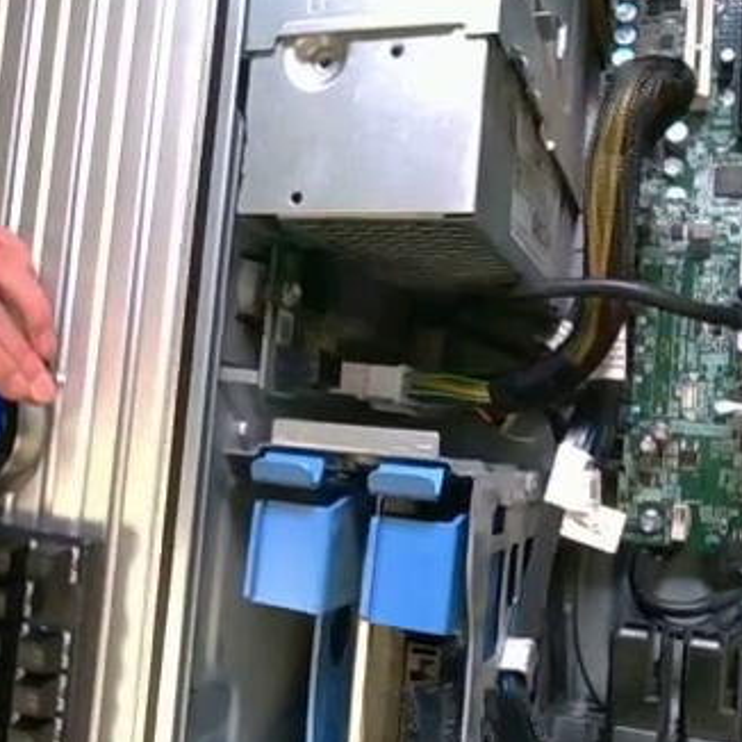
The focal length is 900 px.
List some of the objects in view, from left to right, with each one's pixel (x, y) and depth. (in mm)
- blue plastic drive bracket: [303, 558], 225 mm
- blue plastic drive bracket: [413, 567], 217 mm

